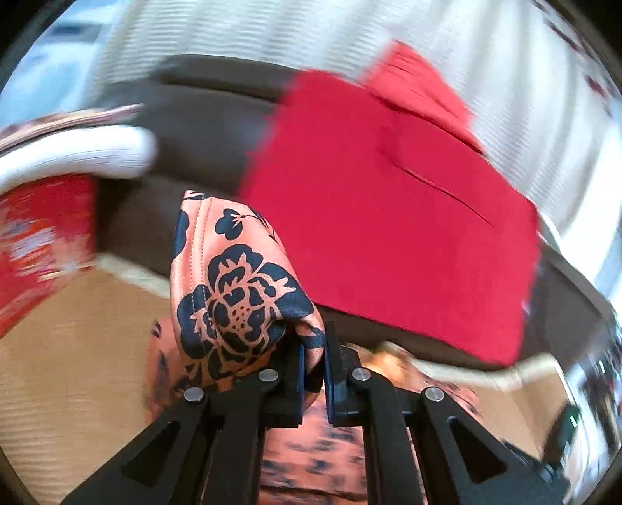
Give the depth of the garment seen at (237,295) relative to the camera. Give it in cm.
9.6
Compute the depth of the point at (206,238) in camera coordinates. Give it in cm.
10.3
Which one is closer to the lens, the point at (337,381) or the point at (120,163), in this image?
point at (337,381)
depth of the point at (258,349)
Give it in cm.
9.4
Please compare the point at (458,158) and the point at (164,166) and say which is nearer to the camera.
point at (164,166)
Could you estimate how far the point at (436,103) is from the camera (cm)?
52.9
